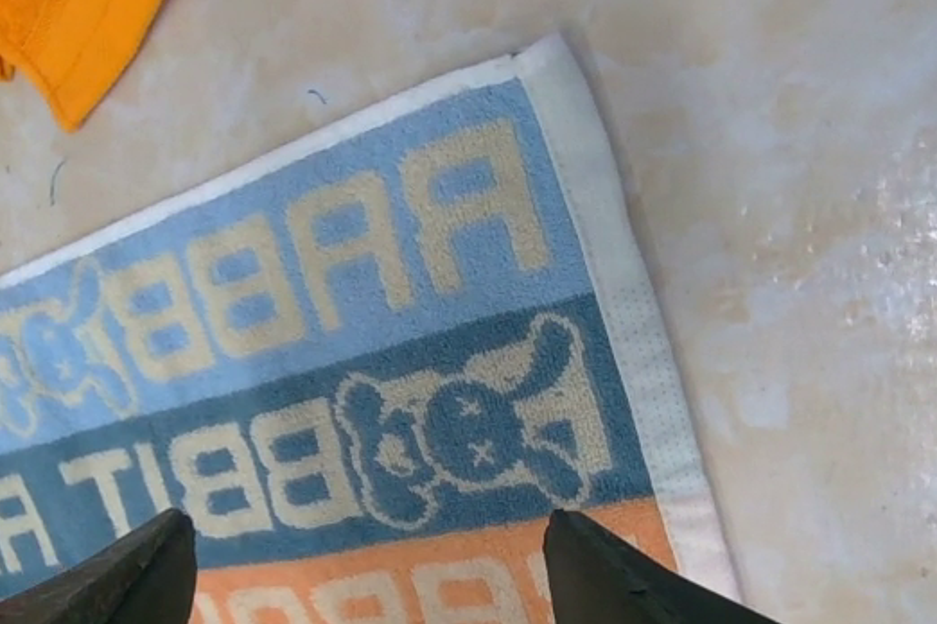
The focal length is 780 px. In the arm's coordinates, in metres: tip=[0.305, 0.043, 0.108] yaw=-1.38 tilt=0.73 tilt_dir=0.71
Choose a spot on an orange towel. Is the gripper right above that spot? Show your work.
Orange towel: pixel (60, 31)
Going straight down, the gripper lands at: (506, 416)
Offset right in the picture ≈ -0.148 m
Offset up in the picture ≈ 0.115 m
Picture right, in the arm's axes = (cos(yaw), sin(yaw)) = (cos(-1.38), sin(-1.38)) = (0.190, -0.982)
Picture up, in the arm's axes = (-sin(yaw), cos(yaw)) = (0.982, 0.190)
Move = offset right · picture right + offset up · picture up = -0.148 · (0.190, -0.982) + 0.115 · (0.982, 0.190) = (0.085, 0.167) m
New position = tip + move = (0.305, 0.043) + (0.085, 0.167) = (0.390, 0.210) m
Distance to move = √(0.085² + 0.167²) = 0.187 m
Lined up (within 0.02 m)? 0.187 ≥ 0.02, so no
